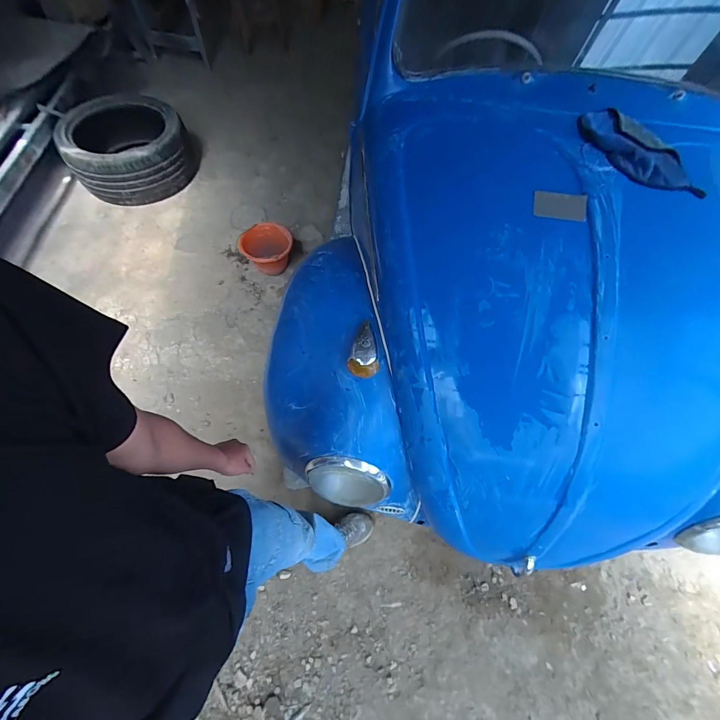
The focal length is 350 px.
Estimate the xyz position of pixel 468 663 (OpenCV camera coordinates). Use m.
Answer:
(0.365, 1.018, 1.162)

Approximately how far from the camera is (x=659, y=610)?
4.027 ft

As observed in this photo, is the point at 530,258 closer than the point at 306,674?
Yes

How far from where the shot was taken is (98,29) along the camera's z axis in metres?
1.867

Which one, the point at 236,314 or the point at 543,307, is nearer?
the point at 543,307

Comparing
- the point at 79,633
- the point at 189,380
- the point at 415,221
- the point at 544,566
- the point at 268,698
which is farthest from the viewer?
the point at 189,380

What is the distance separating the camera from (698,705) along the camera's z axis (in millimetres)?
1123

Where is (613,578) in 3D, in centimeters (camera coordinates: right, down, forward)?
(92.5, 79.6, 126.2)

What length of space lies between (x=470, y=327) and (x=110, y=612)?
2.283ft

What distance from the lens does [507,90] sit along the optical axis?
860mm

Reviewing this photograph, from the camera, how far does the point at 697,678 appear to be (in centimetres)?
115.3

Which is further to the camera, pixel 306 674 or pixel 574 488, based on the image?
pixel 306 674

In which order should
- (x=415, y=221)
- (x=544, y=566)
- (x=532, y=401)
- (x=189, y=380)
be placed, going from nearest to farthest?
(x=532, y=401)
(x=415, y=221)
(x=544, y=566)
(x=189, y=380)

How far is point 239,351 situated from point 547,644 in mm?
1598

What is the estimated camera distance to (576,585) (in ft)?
4.141

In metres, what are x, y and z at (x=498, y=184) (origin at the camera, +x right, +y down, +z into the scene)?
(0.325, -0.410, 0.809)

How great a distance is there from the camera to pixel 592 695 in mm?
1136

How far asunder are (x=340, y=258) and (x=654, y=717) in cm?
175.5

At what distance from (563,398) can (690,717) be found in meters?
1.297

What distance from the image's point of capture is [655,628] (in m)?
1.209

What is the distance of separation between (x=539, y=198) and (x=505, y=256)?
0.517 feet

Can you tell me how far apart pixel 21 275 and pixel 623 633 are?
5.914 feet

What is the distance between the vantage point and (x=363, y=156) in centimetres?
95.6
